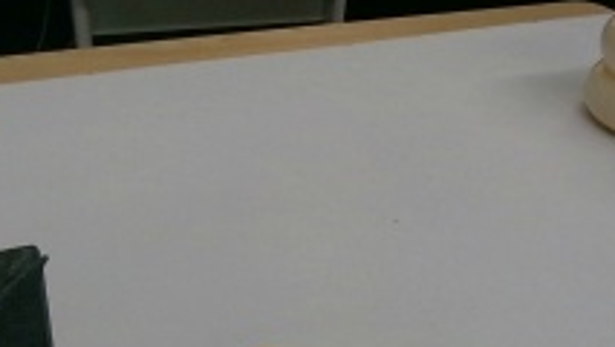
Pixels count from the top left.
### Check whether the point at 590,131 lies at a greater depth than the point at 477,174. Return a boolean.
True

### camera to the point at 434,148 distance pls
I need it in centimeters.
Approximately 37.7 cm

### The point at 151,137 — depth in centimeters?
Approximately 35.9 cm

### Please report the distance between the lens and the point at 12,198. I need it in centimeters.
Approximately 29.7 cm

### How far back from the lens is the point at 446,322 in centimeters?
Approximately 25.2 cm

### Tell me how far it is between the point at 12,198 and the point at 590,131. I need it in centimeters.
Approximately 34.7 cm

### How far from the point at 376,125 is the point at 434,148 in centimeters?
Approximately 4.1 cm

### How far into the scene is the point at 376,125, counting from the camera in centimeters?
Approximately 39.8 cm

